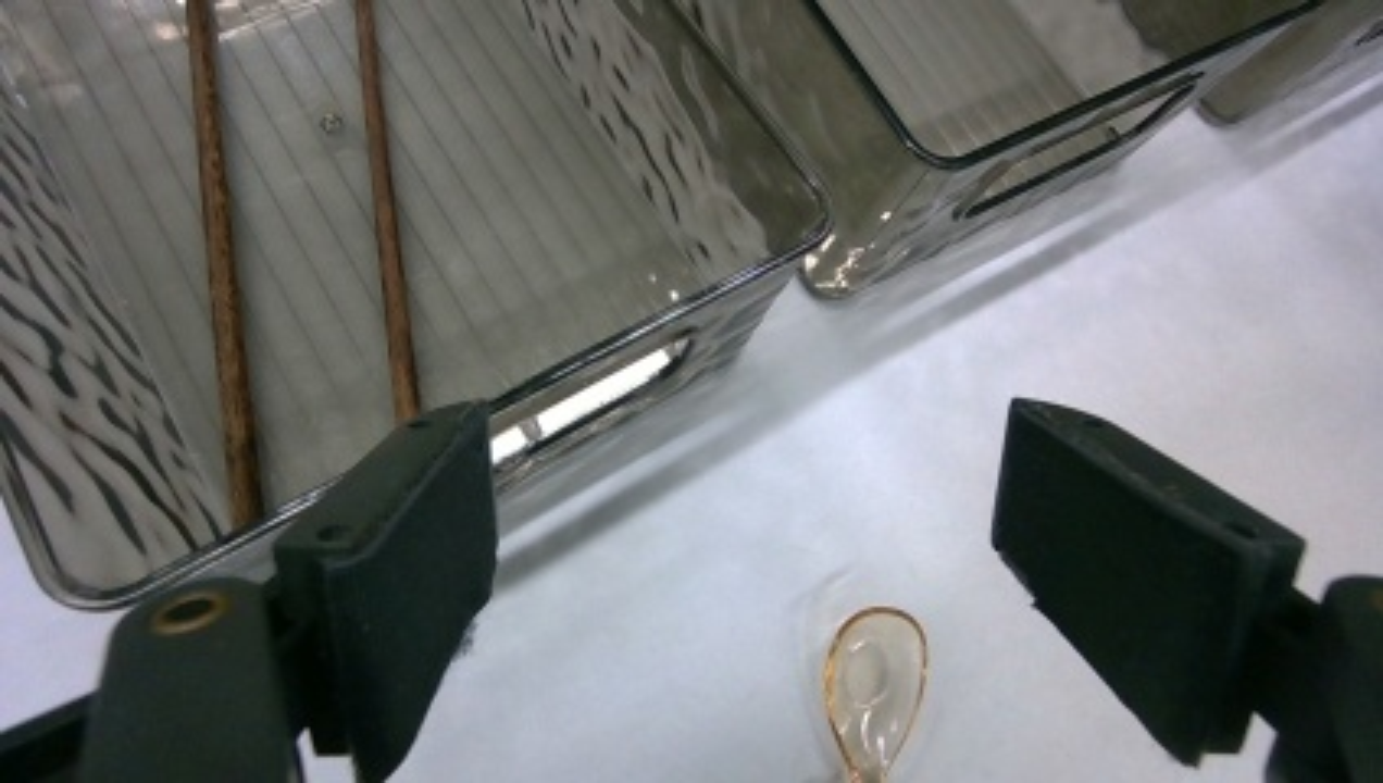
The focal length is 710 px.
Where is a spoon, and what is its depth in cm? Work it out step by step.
Pixel: (875, 660)
Endpoints: (826, 694), (921, 694)
Span in the image = 921 - 826 = 95 px
Real span ≈ 2.7 cm
Distance = focal length × real span / span in the image = 710 × 2.7 / 95 = 20.2 cm
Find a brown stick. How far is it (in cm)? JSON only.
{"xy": [226, 331], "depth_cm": 19.3}
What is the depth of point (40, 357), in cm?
13.8
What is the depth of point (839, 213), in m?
0.196
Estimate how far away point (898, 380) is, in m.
0.227
